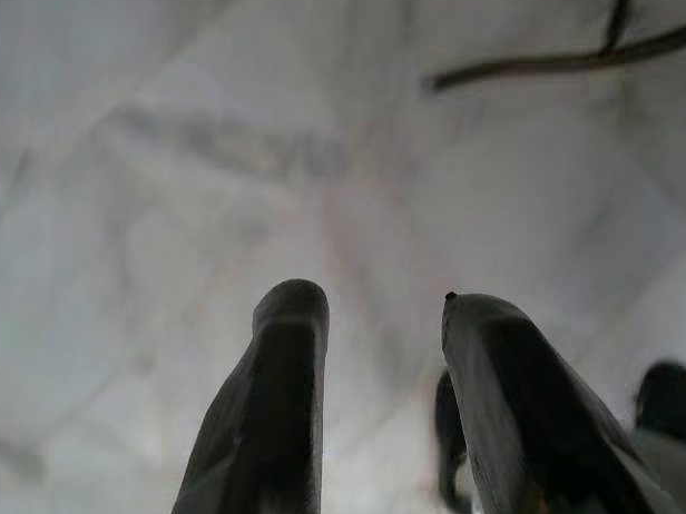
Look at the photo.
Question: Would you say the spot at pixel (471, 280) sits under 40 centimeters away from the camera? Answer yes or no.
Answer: No

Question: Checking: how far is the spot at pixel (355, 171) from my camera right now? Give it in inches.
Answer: 27.0 inches

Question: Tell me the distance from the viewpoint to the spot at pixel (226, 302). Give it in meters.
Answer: 0.709 meters

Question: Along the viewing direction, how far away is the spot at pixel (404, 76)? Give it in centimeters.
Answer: 73.9 centimeters

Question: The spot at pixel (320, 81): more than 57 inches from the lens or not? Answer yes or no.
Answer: No

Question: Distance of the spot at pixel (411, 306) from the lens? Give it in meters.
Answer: 0.666 meters

